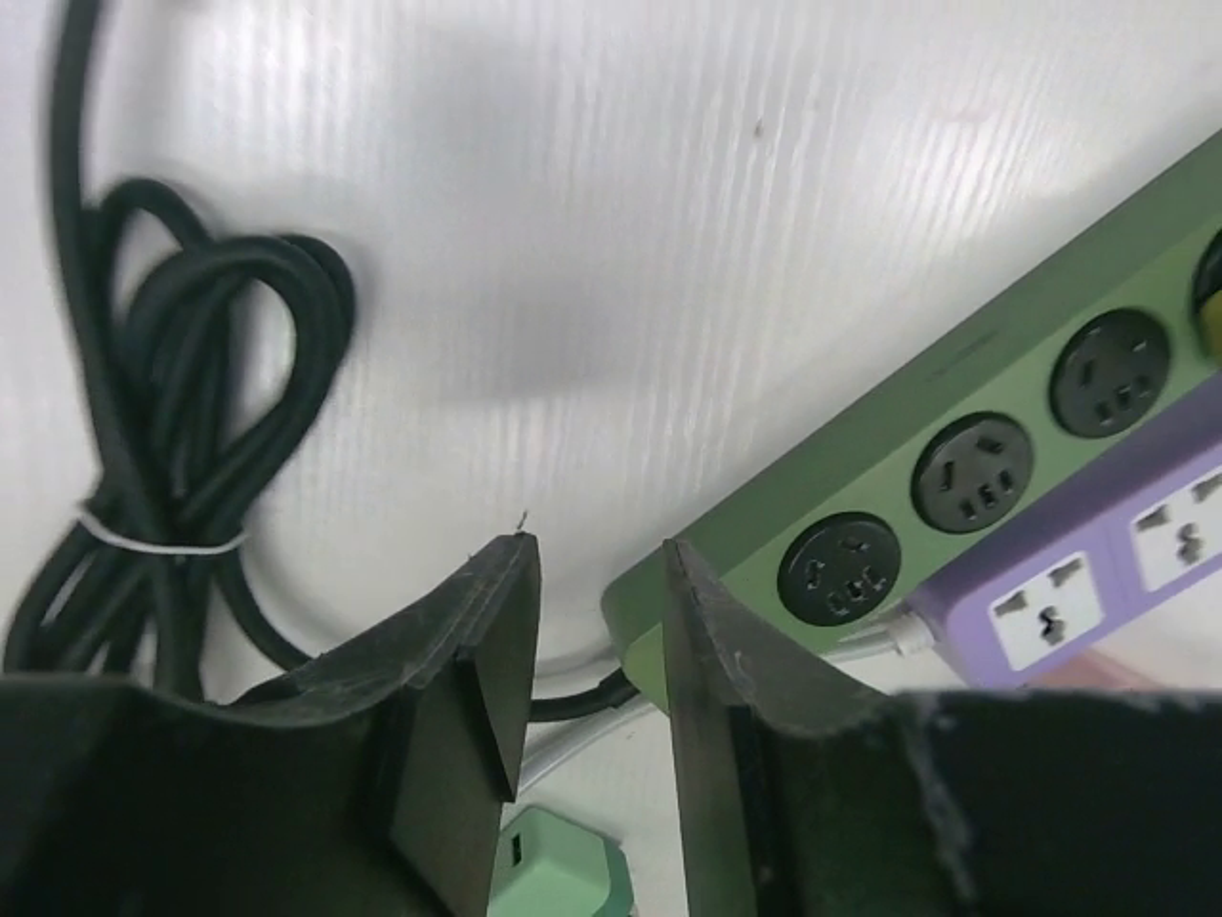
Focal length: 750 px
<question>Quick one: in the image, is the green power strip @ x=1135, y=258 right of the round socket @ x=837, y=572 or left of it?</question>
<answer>right</answer>
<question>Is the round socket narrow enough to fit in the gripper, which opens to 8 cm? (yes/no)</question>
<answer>Yes.</answer>
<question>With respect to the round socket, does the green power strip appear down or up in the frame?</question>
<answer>up</answer>
